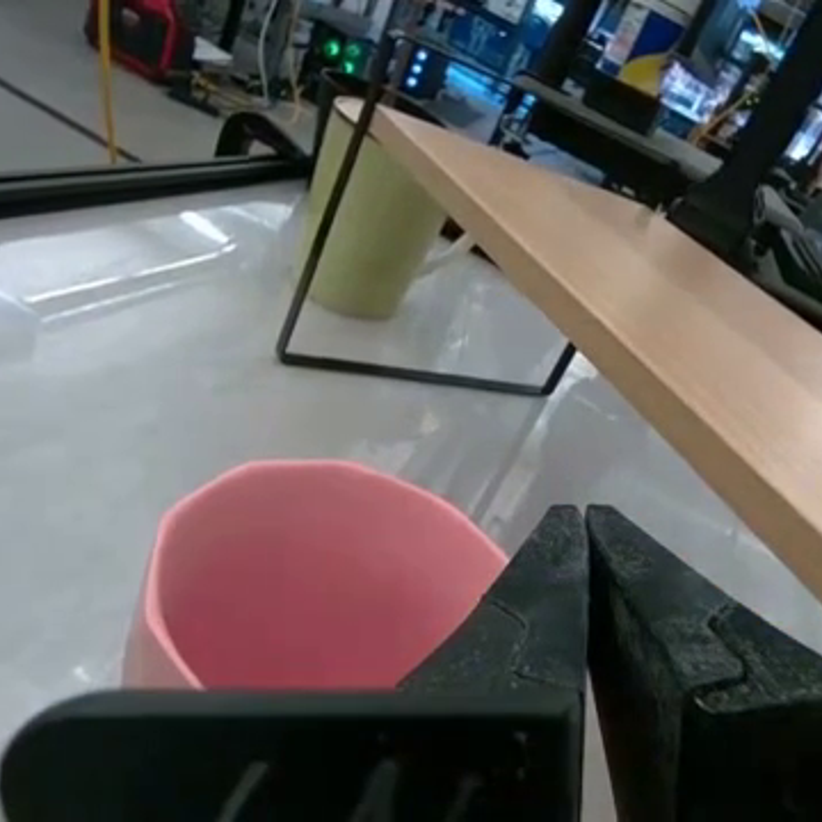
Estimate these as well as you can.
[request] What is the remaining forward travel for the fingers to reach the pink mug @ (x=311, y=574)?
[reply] Approximately 8.1 cm.
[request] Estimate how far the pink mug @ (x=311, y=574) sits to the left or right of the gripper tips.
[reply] Left by 6.6 cm.
